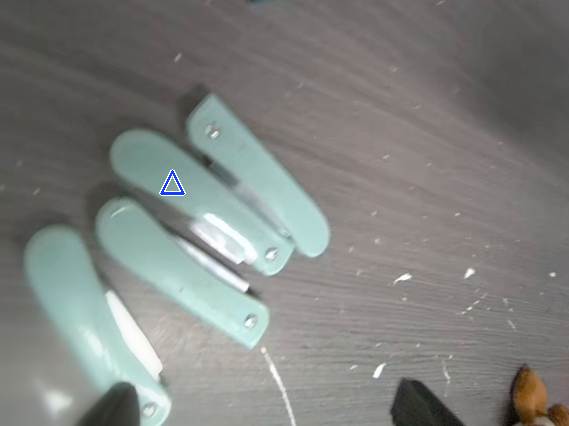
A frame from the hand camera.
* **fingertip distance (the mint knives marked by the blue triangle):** 9.0 centimeters
